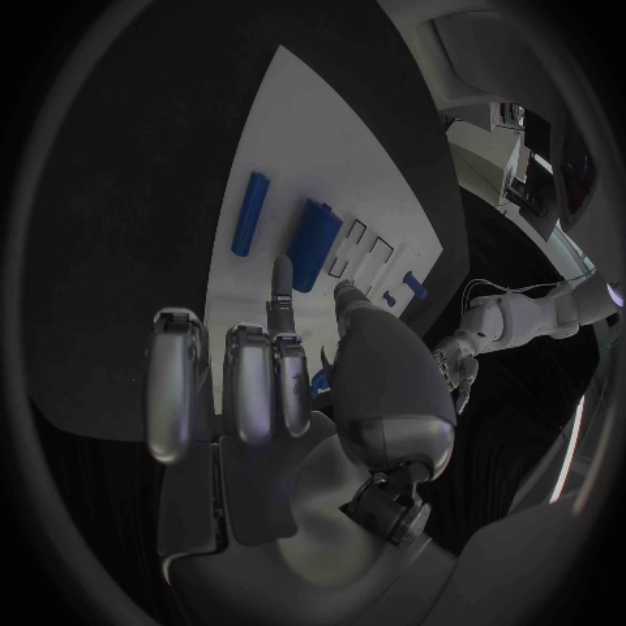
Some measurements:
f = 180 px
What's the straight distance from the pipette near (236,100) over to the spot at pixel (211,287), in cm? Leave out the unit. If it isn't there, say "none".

none

